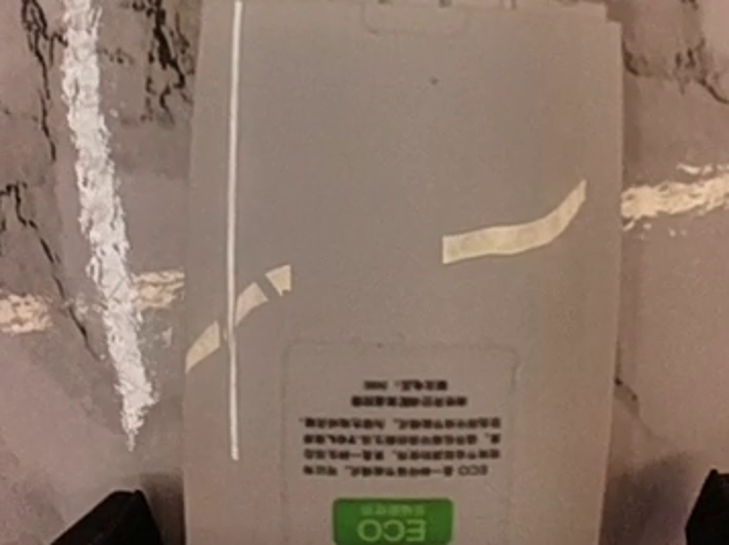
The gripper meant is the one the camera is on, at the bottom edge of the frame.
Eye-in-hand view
the white remote control vertical offset from gripper line, tool frame: Up by 4 centimeters
the white remote control camera distance: 9 centimeters
